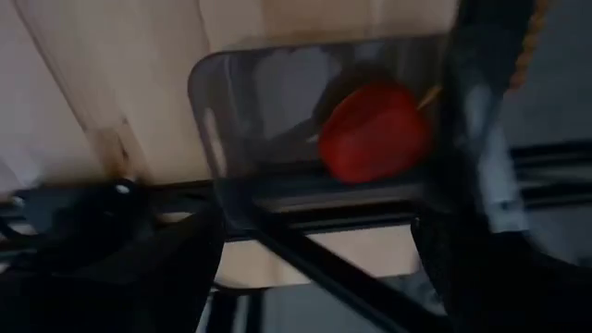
how much to nudge the hand left or right for the red apple at (x=376, y=129)
(in millimetres)
Answer:
right: 46
How should the TCP move vertically in its camera image, up or down, to point straight at the grey bin at (x=268, y=102)?
Answer:
up
how far forward along the tool axis is the red apple at (x=376, y=129) relative to the finger tips
(in millimetres) Digits only.
Answer:
117
